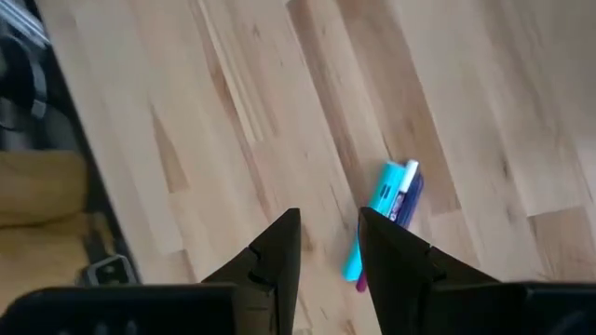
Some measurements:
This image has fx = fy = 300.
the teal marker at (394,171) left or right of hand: Right
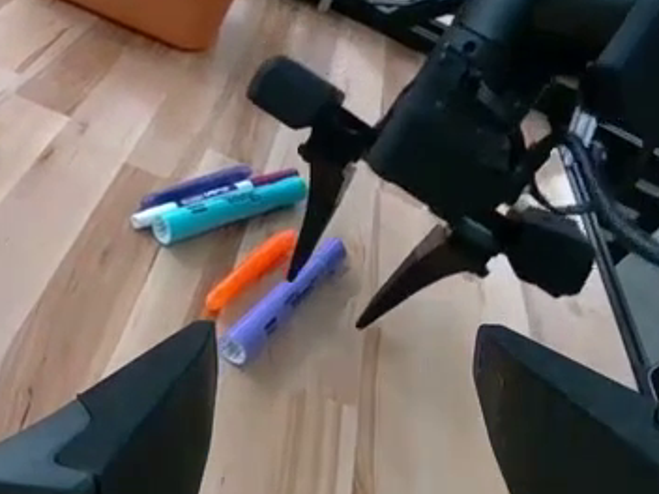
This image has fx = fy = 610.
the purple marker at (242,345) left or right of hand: Left
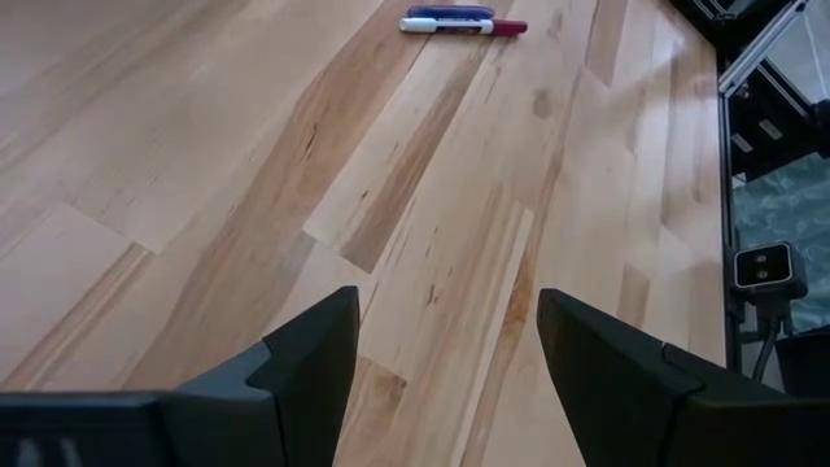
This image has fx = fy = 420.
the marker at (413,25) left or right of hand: Left
